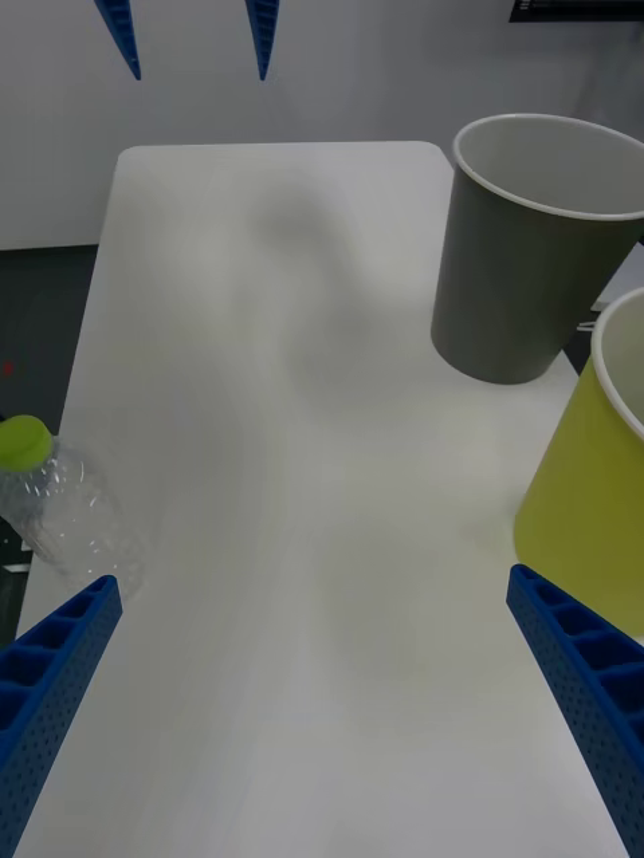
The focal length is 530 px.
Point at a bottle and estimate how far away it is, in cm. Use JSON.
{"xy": [59, 502], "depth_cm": 32.4}
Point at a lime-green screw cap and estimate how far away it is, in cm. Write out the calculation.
Position in the image: (23, 443)
Edges: (26, 416), (26, 469)
Apparent size = 469 - 416 = 53 px
True size: about 3.1 cm
Depth = focal length * true size / apparent size = 530 * 3.1 / 53 = 31.0 cm
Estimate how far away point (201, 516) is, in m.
0.500
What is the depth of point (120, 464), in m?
0.529
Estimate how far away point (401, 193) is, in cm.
89.7
